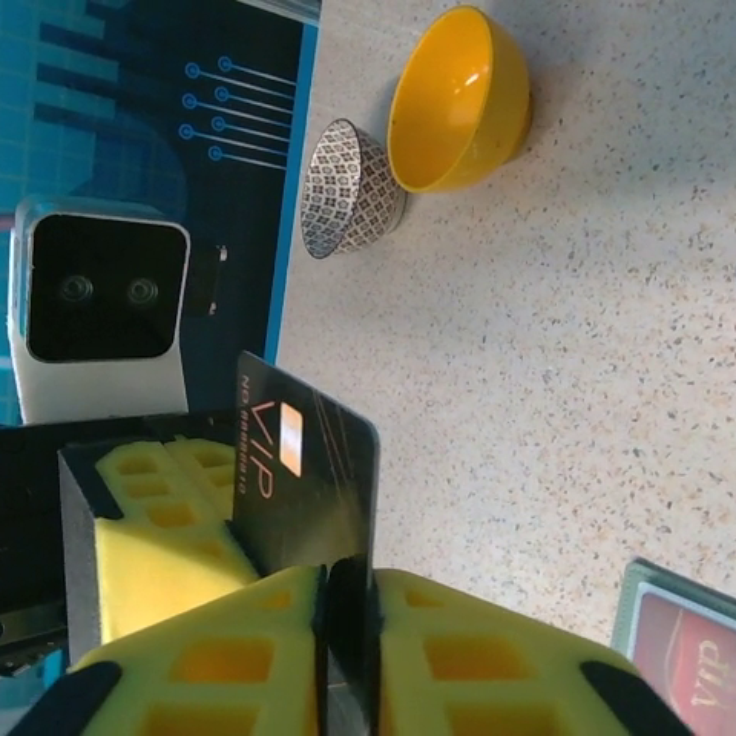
**The red credit card at (706, 667) is on the left or the right of the end effector?**
Right, as far as I can tell.

**Could you tell me the side and height adjustment to line the gripper up with the black card at (307, 451)?**
I'd say 0.6 cm to the left and 1.9 cm up.

**What is the forward (approach-axis) distance from the jaw tips to the black card at (307, 451)?**
1.1 cm.

